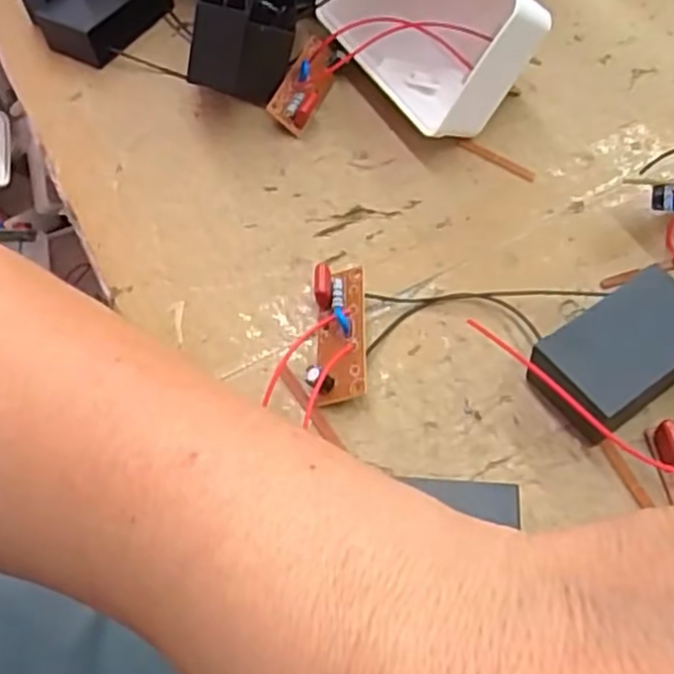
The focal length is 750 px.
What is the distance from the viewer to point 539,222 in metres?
0.251

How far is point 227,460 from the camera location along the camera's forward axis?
0.150 metres

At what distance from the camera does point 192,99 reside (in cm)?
29.3

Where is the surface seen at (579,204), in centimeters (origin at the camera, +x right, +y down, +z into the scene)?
(8.4, -4.6, 25.3)

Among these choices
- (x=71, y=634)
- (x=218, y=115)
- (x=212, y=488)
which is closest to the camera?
(x=212, y=488)

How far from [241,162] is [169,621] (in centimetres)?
17.6

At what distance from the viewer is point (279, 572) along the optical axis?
13.3cm

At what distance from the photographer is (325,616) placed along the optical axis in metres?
0.129

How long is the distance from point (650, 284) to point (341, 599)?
0.137m

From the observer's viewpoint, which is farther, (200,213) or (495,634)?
(200,213)

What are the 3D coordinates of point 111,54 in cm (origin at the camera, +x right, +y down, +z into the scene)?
(-9.1, -11.5, 30.3)

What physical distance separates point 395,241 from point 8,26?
0.700ft

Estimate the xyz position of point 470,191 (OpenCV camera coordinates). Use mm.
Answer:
(47, -52, 260)

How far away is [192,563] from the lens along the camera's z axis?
0.138m

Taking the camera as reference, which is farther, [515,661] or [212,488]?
[212,488]

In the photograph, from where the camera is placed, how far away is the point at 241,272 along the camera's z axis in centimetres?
24.8

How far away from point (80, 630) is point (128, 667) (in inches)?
1.13

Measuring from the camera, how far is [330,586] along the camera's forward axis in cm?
13.1

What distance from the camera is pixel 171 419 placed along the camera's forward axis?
160mm

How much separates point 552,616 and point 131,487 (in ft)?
0.266

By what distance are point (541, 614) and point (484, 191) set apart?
170 mm

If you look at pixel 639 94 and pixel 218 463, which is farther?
pixel 639 94

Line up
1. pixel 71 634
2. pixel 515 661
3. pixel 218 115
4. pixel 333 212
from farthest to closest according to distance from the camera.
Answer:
pixel 71 634 → pixel 218 115 → pixel 333 212 → pixel 515 661
